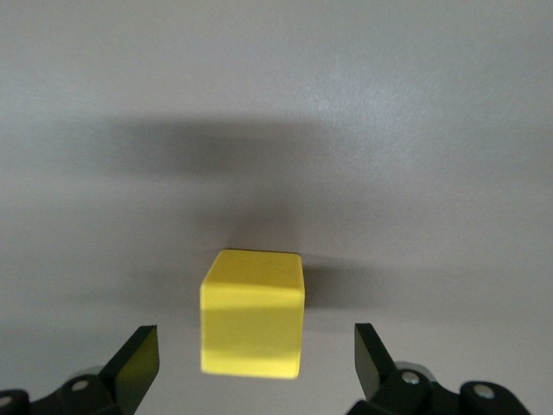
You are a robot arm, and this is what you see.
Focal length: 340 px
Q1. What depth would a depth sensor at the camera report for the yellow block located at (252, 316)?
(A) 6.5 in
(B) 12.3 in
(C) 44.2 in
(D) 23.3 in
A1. A

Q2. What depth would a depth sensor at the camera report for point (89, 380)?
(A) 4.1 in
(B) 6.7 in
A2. A

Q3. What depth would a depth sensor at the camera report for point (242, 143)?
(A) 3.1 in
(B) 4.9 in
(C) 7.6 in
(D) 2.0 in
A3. C

